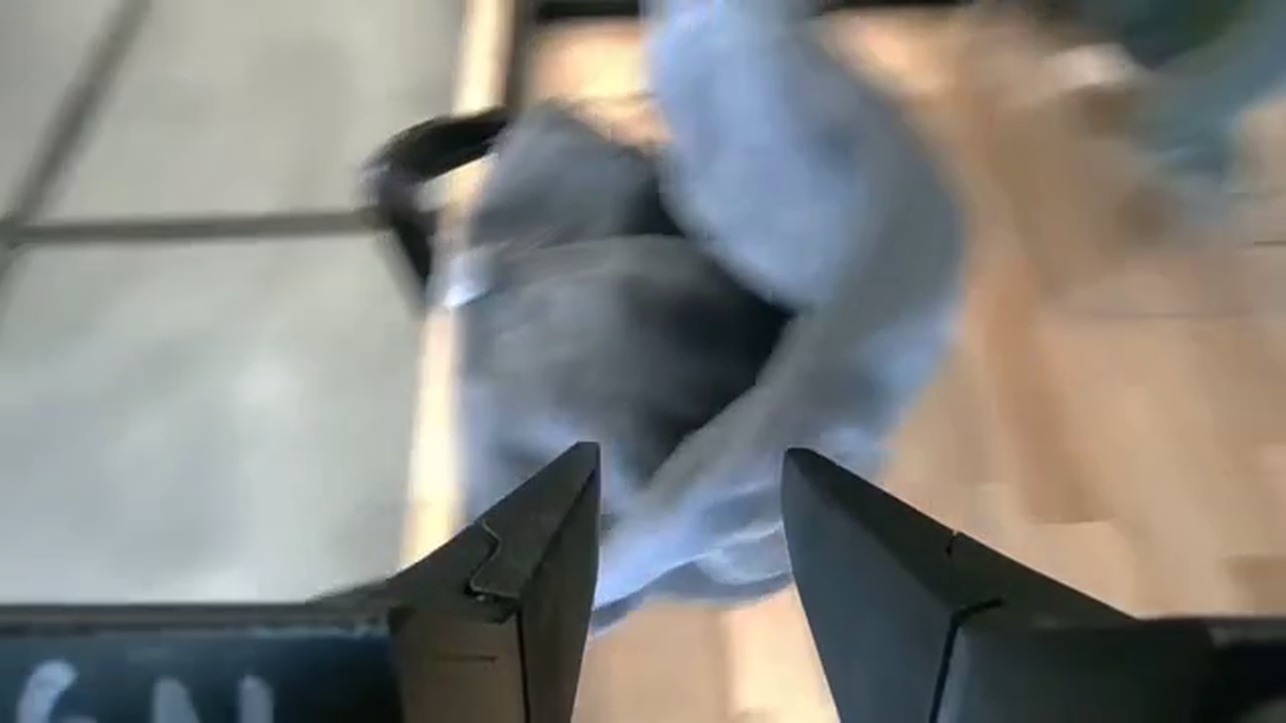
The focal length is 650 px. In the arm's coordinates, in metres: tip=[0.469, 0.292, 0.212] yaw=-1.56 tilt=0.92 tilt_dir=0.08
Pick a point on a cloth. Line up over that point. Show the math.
Cloth: pixel (708, 310)
Spot straight below the gripper: (709, 541)
Error right in the image ≈ 0.003 m
Error up in the image ≈ 0.064 m
Image right, in the arm's axes = (cos(yaw), sin(yaw)) = (cos(-1.56), sin(-1.56)) = (0.011, -1.000)
Image up, in the arm's axes = (-sin(yaw), cos(yaw)) = (1.000, 0.011)
Move = error right × image right + error up × image up = 0.003 × (0.011, -1.000) + 0.064 × (1.000, 0.011) = (0.064, -0.002) m
Goal = tip + move = (0.469, 0.292) + (0.064, -0.002) = (0.533, 0.290) m
Length of the move = √(0.064² + (-0.002)²) = 0.064 m
Already lined up (within 0.02 m)? 0.064 ≥ 0.02, so no
